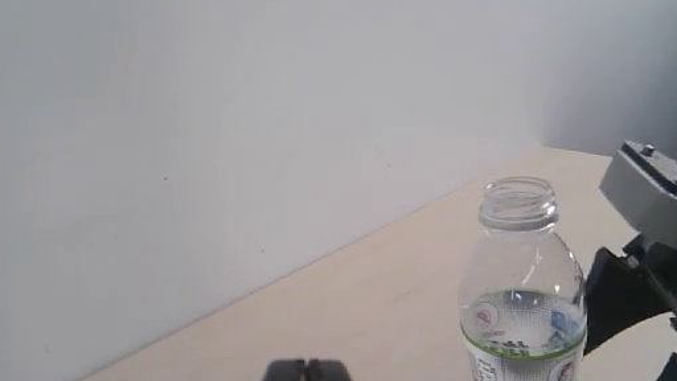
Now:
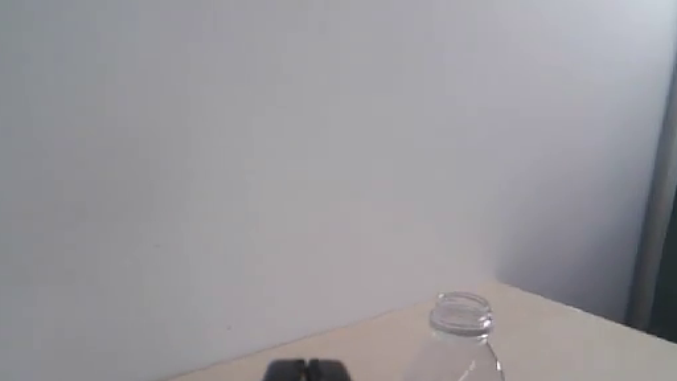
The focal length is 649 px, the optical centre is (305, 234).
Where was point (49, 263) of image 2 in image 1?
[51, 222]
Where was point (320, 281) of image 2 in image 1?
[350, 184]
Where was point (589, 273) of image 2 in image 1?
[643, 118]
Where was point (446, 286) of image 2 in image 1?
[488, 163]
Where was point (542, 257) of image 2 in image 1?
[590, 110]
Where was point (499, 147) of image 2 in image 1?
out of view
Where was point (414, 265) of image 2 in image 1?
[450, 147]
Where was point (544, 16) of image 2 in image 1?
out of view
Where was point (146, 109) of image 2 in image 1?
[114, 28]
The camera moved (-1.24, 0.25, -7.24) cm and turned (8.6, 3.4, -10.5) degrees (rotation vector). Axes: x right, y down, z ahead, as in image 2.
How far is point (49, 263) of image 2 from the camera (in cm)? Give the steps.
In image 1: (51, 222)
Lens distortion: small
With the camera's turn undone = (51, 222) rotated by (-8.6, -3.4, 10.5) degrees = (2, 269)
Parallax in x = 2 − 49 = -47 px
Pixels from centre = 2 − 305 = -303 px
Depth = (focal length × move right − pixels from centre × move ahead) / parallax = (649 × (-1.24) − (-303) × (-7.24)) / (-47) = (-804.76 − 2193.72) / (-47) = -2998.48 / (-47) = 63.8 cm
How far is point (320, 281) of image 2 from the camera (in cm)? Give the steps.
In image 1: (350, 184)
Lens distortion: small
With the camera's turn undone = (350, 184) rotated by (-8.6, -3.4, 10.5) degrees = (311, 287)
Parallax in x = 311 − 320 = -9 px, too small to triangulate
Estimated depth ≈ 88.8 cm
